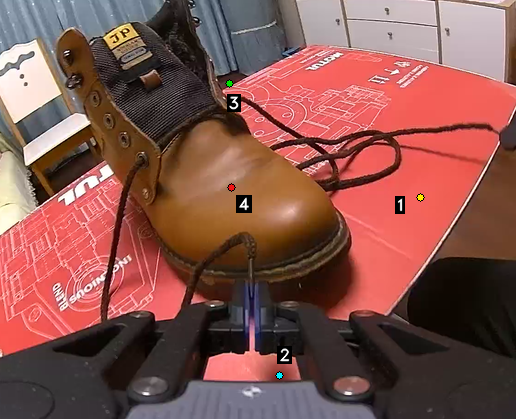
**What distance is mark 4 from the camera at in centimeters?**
21.8 cm

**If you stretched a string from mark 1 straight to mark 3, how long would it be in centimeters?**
259.2 cm

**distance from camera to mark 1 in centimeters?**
25.5 cm

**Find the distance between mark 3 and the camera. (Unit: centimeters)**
261.9 cm

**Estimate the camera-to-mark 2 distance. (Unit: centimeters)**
18.0 cm

